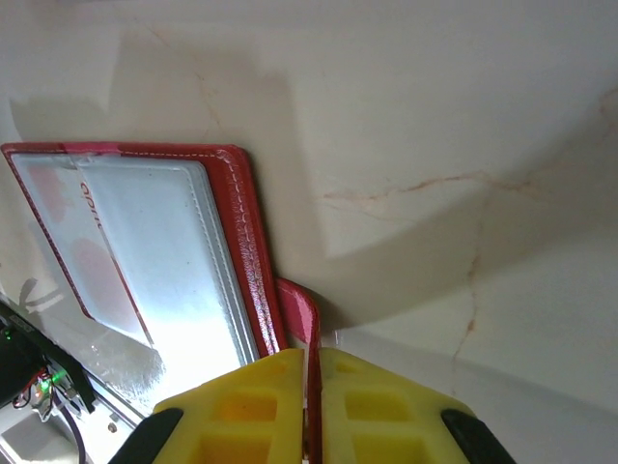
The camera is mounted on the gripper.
- Give me the range from the camera to the point at x=539, y=172.
A) 0.11 meters B) 0.03 meters C) 0.06 meters
- C
- What's the depth to the point at x=361, y=71?
A) 0.15 meters B) 0.02 meters C) 0.03 meters D) 0.07 meters
- D
- Find out if the point at x=19, y=177 is farther than 0.09 meters from the camera
A) Yes B) No
- A
- Has the point at x=67, y=258 got more than 0.3 meters of space between it and the camera?
A) Yes B) No
- B
- depth from camera for the point at x=304, y=201
A) 0.15 meters B) 0.09 meters C) 0.24 meters
- B
- Is the point at x=615, y=297 at less than 0.03 meters from the camera?
A) Yes B) No
- B
- How far into the scene is the point at x=17, y=358, counting from the camera?
A) 0.37 meters B) 0.71 meters C) 0.19 meters
- A
